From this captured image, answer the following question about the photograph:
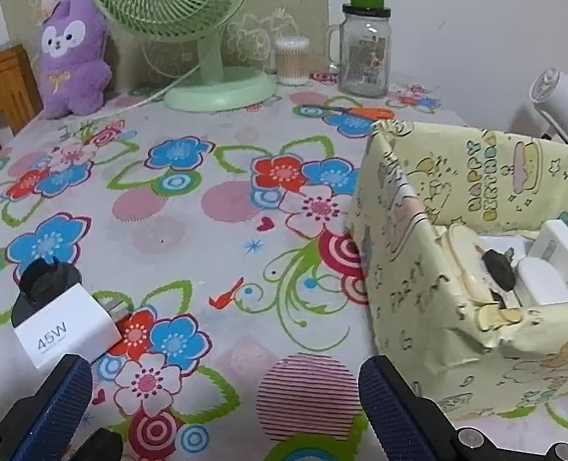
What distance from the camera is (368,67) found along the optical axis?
0.508 meters

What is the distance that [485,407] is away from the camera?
0.158 metres

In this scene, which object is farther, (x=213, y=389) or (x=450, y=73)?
(x=450, y=73)

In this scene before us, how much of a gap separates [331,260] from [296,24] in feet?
1.639

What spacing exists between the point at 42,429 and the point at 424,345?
0.133m

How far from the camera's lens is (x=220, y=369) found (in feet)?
0.665

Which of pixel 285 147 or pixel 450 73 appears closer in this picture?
pixel 285 147

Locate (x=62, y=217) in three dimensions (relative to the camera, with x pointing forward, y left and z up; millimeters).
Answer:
(316, 211, 16)

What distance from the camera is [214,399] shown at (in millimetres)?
188

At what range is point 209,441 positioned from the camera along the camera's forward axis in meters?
0.168

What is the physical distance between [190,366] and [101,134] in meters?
0.391

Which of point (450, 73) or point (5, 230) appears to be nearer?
point (5, 230)

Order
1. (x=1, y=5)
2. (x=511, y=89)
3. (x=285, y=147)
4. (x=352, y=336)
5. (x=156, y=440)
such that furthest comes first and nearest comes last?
(x=511, y=89)
(x=1, y=5)
(x=285, y=147)
(x=352, y=336)
(x=156, y=440)

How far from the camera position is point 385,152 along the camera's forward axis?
0.639ft

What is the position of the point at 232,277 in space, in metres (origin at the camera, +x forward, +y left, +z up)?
(0.259, 0.036, -0.033)

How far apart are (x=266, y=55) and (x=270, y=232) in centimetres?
45.4

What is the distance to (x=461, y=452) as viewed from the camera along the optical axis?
2.58 inches

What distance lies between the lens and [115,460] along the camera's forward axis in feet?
0.304

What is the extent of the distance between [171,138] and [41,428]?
0.411m

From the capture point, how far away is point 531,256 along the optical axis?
0.257 m

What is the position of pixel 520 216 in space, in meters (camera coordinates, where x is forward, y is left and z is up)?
(0.262, -0.194, 0.015)

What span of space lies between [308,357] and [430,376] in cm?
9.1

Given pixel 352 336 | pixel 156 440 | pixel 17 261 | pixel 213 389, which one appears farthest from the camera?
pixel 17 261
